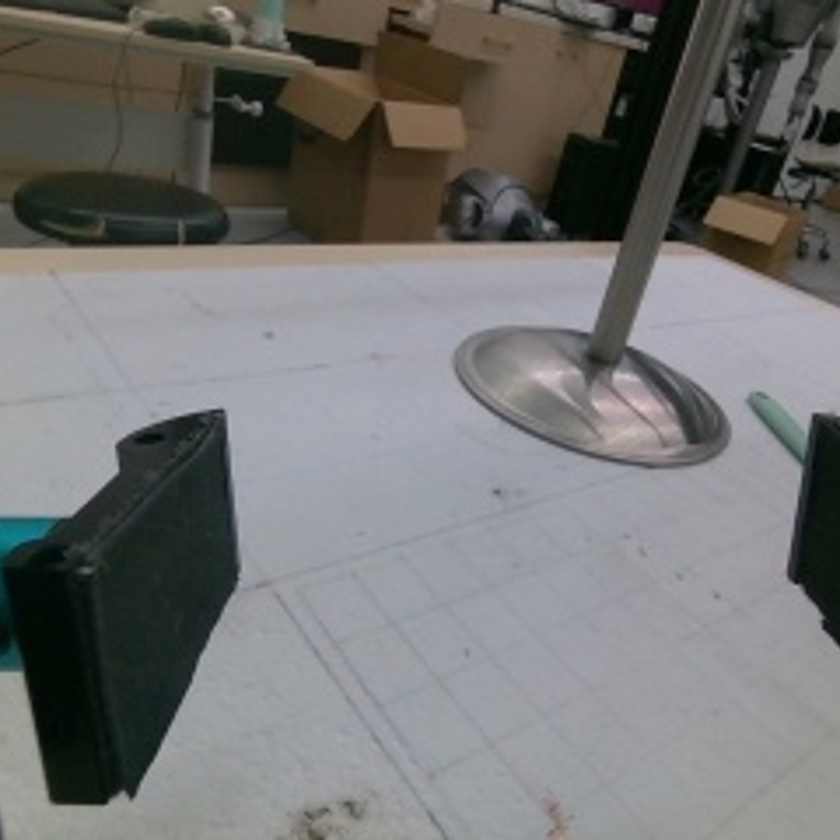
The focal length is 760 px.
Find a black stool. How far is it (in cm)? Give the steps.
Pixel: (92, 208)
Endpoints: (15, 208), (222, 208)
Span in the image = 222 - 15 = 207 px
True span ~ 29.5 cm
Depth = focal length * true span / span in the image = 760 * 29.5 / 207 = 108.3 cm
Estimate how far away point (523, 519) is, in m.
0.292
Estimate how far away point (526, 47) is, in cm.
296.3
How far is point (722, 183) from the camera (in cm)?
348.6
